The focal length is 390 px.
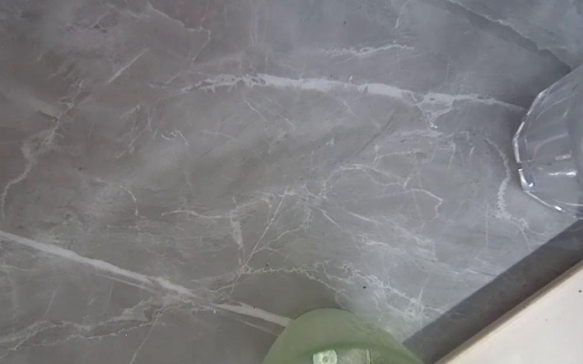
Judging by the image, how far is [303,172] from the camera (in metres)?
0.218

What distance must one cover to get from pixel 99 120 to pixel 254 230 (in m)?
0.104

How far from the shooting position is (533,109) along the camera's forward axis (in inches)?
8.26

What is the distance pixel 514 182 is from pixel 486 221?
0.96 inches

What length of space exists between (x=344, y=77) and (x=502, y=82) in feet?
0.272

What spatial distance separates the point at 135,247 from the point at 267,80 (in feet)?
0.372

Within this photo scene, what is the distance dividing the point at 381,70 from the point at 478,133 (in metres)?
0.061

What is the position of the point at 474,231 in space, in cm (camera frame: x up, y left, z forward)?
(-2.6, -9.8, 21.5)

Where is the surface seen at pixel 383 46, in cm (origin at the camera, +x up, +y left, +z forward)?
(6.6, -4.8, 22.3)

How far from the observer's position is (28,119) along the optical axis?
22.1cm

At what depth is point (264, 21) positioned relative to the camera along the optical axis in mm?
224

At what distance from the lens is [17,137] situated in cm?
22.0

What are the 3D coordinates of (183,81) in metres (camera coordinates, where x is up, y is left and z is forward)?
(0.050, 0.060, 0.222)

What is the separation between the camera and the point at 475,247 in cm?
21.4

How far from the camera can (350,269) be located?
0.214m

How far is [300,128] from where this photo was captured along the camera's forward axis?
22.0 centimetres

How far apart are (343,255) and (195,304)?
86 millimetres

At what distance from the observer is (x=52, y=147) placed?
0.721ft
